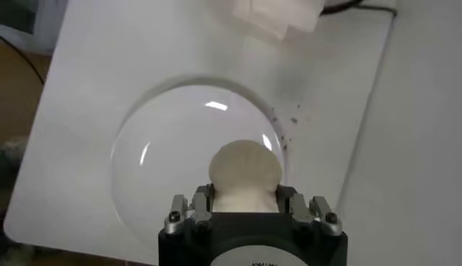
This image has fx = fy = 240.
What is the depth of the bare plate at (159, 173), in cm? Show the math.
Physical span ≈ 29.3 cm
Opposite edges: (115, 207), (252, 103)
Span in the image = sqrt((252 - 115)^2 + (207 - 103)^2) = 172 px
Depth = focal length * physical span / span in the image = 240 * 29.3 / 172 = 40.9 cm
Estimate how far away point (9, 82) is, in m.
1.019
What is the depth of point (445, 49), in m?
0.490
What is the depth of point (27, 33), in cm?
81.9
